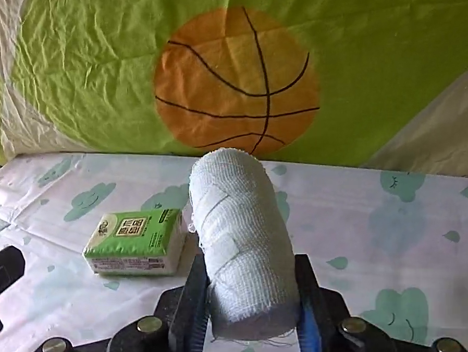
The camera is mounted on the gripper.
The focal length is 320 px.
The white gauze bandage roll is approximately 3.0 cm in width.
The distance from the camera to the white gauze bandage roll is 11.0 cm.
